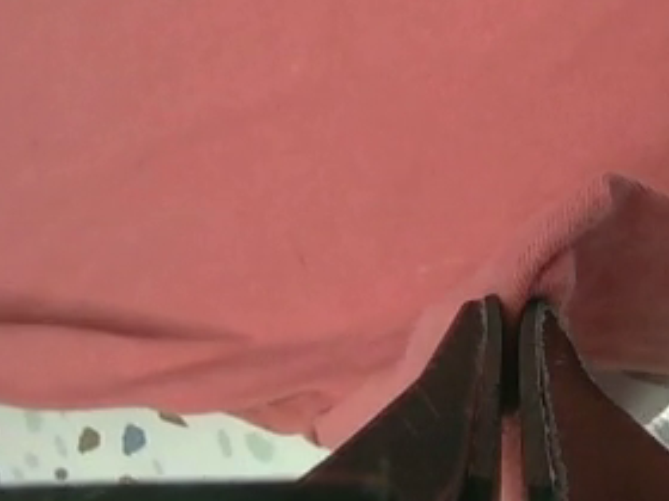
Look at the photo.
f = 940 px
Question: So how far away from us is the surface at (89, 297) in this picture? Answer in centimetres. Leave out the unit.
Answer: 44.1

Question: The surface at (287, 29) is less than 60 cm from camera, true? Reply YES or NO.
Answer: YES

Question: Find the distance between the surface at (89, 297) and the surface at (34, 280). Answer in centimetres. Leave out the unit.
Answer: 3.8

